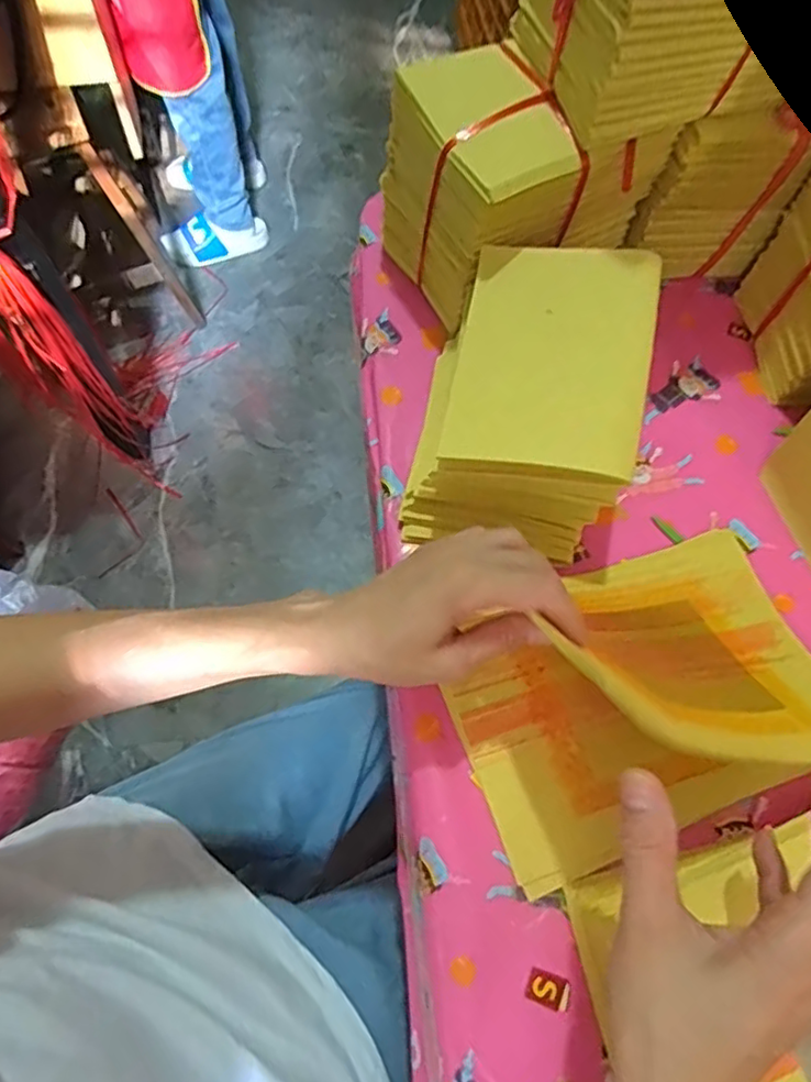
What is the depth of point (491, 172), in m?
0.44
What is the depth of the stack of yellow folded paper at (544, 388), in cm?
44.4
